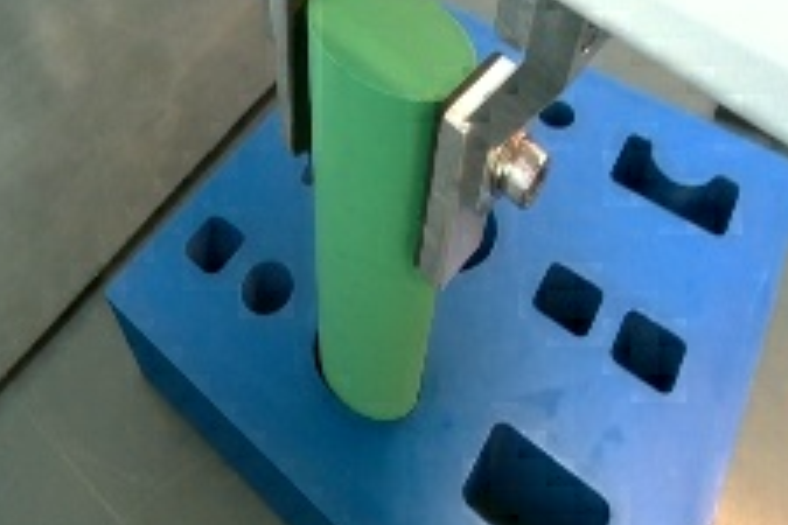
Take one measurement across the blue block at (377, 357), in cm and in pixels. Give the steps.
True size: about 24.7 cm
Endpoints: (114, 286), (729, 453)
Apparent size = sqrt((729 - 114)^2 + (453 - 286)^2) = 637 px
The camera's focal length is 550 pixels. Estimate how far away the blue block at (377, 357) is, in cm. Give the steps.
Depth = focal length * true size / apparent size = 550 * 24.7 / 637 = 21.3 cm
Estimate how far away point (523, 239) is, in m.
0.242
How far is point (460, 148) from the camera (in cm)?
11.5
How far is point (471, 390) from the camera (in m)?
0.209
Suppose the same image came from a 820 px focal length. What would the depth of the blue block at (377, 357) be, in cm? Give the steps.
Depth = focal length * true size / apparent size = 820 * 24.7 / 637 = 31.8 cm
